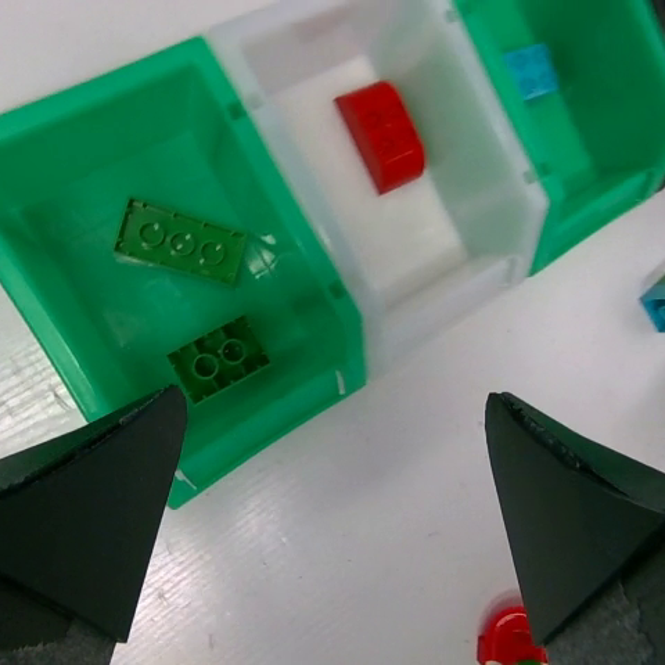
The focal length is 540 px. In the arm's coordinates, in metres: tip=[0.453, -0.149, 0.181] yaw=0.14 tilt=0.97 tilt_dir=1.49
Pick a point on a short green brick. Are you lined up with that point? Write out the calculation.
Short green brick: pixel (219, 358)
Where the gripper would land if it went straight down: (261, 382)
Gap right in the picture ≈ -0.023 m
Gap up in the picture ≈ 0.013 m
Picture right, in the arm's axes = (cos(yaw), sin(yaw)) = (cos(0.14), sin(0.14)) = (0.990, 0.140)
Picture up, in the arm's axes = (-sin(yaw), cos(yaw)) = (-0.140, 0.990)
Move = gap right × picture right + gap up × picture up = -0.023 × (0.990, 0.140) + 0.013 × (-0.140, 0.990) = (-0.025, 0.010) m
Target = tip + move = (0.453, -0.149) + (-0.025, 0.010) = (0.428, -0.139) m
Length of the move = √((-0.025)² + 0.010²) = 0.027 m
Lined up (within 0.02 m)? 0.027 ≥ 0.02, so no
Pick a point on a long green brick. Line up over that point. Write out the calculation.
Long green brick: pixel (180, 238)
Where the gripper would land if it went straight down: (261, 382)
Gap right in the picture ≈ -0.046 m
Gap up in the picture ≈ 0.077 m
Picture right, in the arm's axes = (cos(yaw), sin(yaw)) = (cos(0.14), sin(0.14)) = (0.990, 0.140)
Picture up, in the arm's axes = (-sin(yaw), cos(yaw)) = (-0.140, 0.990)
Move = gap right × picture right + gap up × picture up = -0.046 × (0.990, 0.140) + 0.077 × (-0.140, 0.990) = (-0.056, 0.070) m
Target = tip + move = (0.453, -0.149) + (-0.056, 0.070) = (0.397, -0.079) m
Length of the move = √((-0.056)² + 0.070²) = 0.090 m
Lined up before the move (within 0.02 m)? 0.090 ≥ 0.02, so no
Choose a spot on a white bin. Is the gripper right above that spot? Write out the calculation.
White bin: pixel (448, 284)
Where the gripper would land if it went straight down: (261, 382)
Gap right in the picture ≈ 0.104 m
Gap up in the picture ≈ 0.057 m
Picture right, in the arm's axes = (cos(yaw), sin(yaw)) = (cos(0.14), sin(0.14)) = (0.990, 0.140)
Picture up, in the arm's axes = (-sin(yaw), cos(yaw)) = (-0.140, 0.990)
Move = gap right × picture right + gap up × picture up = 0.104 × (0.990, 0.140) + 0.057 × (-0.140, 0.990) = (0.095, 0.071) m
Target = tip + move = (0.453, -0.149) + (0.095, 0.071) = (0.548, -0.078) m
Length of the move = √(0.095² + 0.071²) = 0.119 m
Lined up (within 0.02 m)? 0.119 ≥ 0.02, so no
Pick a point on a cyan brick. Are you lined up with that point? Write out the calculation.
Cyan brick: pixel (532, 69)
Where the gripper would land if it went straight down: (261, 382)
Gap right in the picture ≈ 0.168 m
Gap up in the picture ≈ 0.201 m
Picture right, in the arm's axes = (cos(yaw), sin(yaw)) = (cos(0.14), sin(0.14)) = (0.990, 0.140)
Picture up, in the arm's axes = (-sin(yaw), cos(yaw)) = (-0.140, 0.990)
Move = gap right × picture right + gap up × picture up = 0.168 × (0.990, 0.140) + 0.201 × (-0.140, 0.990) = (0.138, 0.223) m
Target = tip + move = (0.453, -0.149) + (0.138, 0.223) = (0.591, 0.074) m
Length of the move = √(0.138² + 0.223²) = 0.262 m
Lined up (within 0.02 m)? 0.262 ≥ 0.02, so no
